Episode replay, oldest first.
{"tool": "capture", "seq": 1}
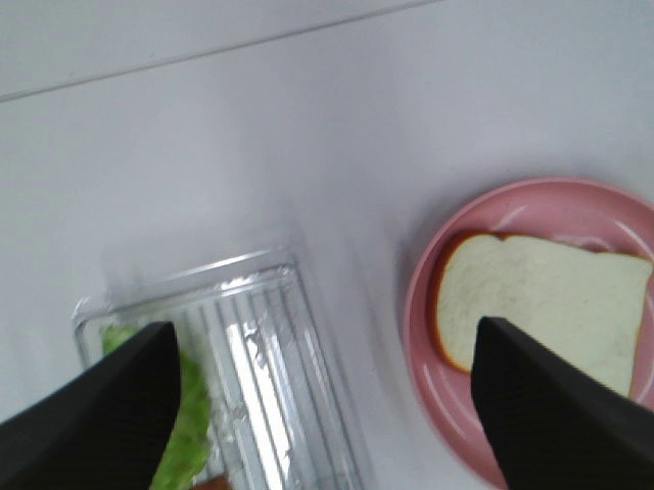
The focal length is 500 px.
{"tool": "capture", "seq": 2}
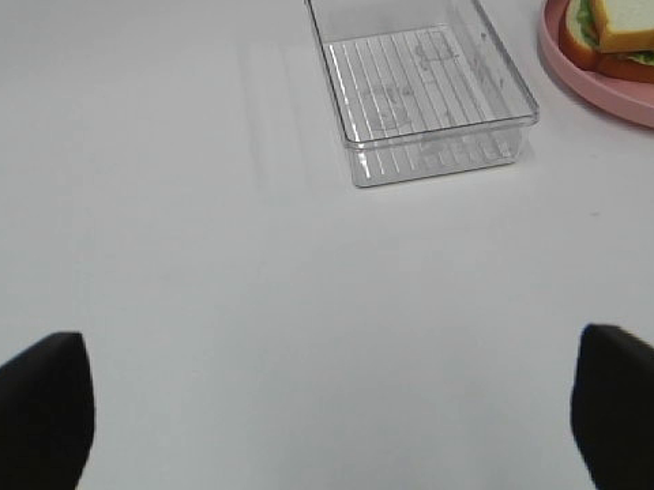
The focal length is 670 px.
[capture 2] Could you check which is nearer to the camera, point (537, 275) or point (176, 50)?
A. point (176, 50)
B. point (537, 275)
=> B
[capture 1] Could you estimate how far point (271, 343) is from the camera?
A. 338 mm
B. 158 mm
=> A
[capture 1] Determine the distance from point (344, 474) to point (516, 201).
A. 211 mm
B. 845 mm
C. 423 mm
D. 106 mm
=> A
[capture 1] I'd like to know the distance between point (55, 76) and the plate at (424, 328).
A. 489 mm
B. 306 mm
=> B
